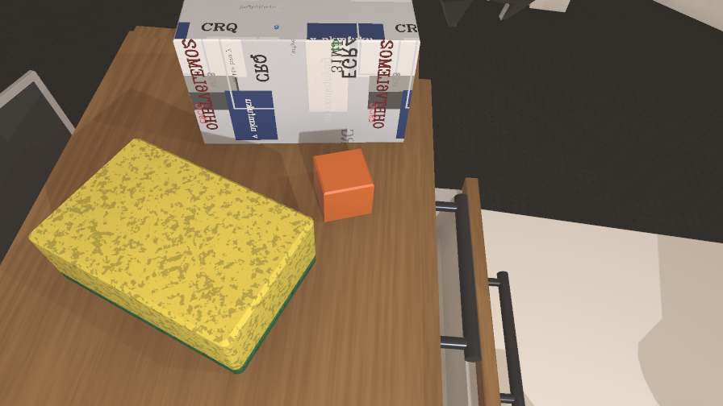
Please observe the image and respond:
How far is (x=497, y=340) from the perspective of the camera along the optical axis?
0.639 meters

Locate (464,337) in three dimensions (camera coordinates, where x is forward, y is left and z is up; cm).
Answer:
(32.2, -6.7, -8.7)

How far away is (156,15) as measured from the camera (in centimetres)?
230.8

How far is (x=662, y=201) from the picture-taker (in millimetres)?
1799

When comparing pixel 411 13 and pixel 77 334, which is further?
pixel 411 13

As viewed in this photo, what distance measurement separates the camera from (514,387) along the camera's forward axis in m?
0.418

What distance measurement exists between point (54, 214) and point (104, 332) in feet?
0.207

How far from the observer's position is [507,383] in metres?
0.607

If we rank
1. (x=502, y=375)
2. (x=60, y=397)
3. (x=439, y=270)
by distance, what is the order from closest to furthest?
(x=60, y=397)
(x=439, y=270)
(x=502, y=375)

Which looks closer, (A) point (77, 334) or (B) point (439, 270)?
(A) point (77, 334)

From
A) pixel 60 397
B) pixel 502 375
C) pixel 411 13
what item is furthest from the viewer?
pixel 502 375

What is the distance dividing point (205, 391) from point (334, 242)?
0.102 metres

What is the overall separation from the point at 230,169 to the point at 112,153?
0.252ft

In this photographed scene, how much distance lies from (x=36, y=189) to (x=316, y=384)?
22.58 inches

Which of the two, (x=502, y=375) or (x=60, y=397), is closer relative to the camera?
(x=60, y=397)

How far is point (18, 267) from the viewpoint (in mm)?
266

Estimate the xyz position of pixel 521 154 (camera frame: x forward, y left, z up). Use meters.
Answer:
(1.904, -0.617, 0.188)

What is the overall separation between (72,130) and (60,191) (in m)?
0.432

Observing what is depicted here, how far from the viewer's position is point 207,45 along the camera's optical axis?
0.859 feet

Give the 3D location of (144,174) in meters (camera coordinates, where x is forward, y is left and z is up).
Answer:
(0.256, 0.112, 0.015)

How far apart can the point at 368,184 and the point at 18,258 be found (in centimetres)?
19.5

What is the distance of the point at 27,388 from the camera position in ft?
0.756

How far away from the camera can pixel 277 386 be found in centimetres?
23.6
